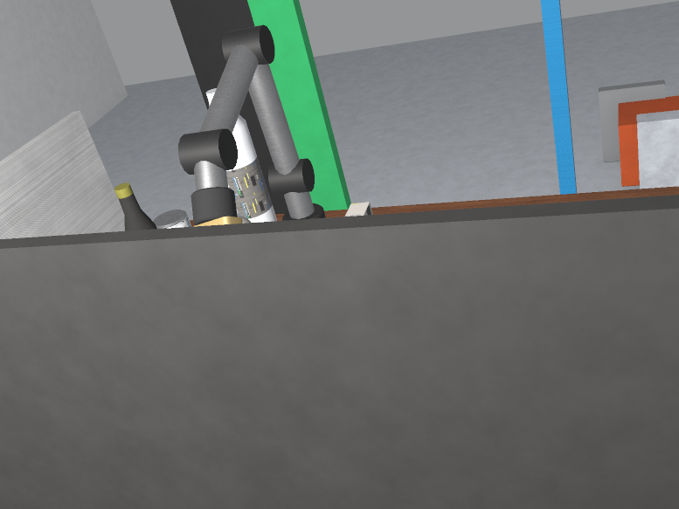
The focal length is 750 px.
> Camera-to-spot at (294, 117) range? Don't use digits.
Two hundred seventy-three centimetres
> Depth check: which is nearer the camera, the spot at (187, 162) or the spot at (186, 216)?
The spot at (187, 162)
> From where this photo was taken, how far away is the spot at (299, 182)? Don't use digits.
One hundred forty-nine centimetres
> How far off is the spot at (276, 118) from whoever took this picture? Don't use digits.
One hundred forty-three centimetres
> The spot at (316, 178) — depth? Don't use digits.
Two hundred eighty-five centimetres
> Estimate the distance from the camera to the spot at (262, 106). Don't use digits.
One hundred forty-one centimetres
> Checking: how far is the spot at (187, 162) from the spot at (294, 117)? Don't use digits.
One hundred fifty-five centimetres
